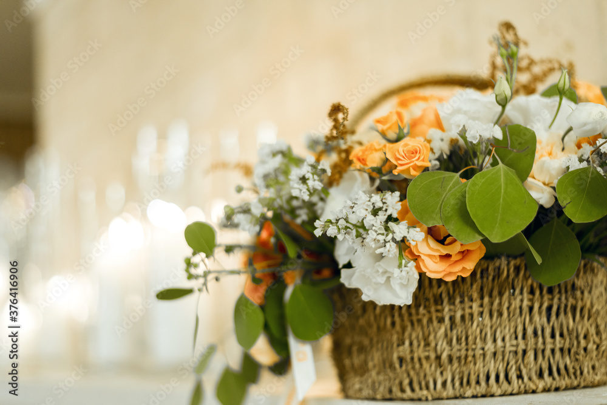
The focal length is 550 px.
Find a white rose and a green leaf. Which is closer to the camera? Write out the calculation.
White rose: at (381, 279), depth ~ 44.5 cm
Green leaf: at (499, 203), depth ~ 39.7 cm
Compare the depths: 39.7 < 44.5
Closer: green leaf
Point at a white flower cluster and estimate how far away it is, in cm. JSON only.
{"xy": [370, 224], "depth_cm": 42.6}
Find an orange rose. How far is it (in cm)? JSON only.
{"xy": [444, 254], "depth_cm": 43.7}
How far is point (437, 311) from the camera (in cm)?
48.0
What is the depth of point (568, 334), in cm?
47.7
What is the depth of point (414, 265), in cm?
44.2
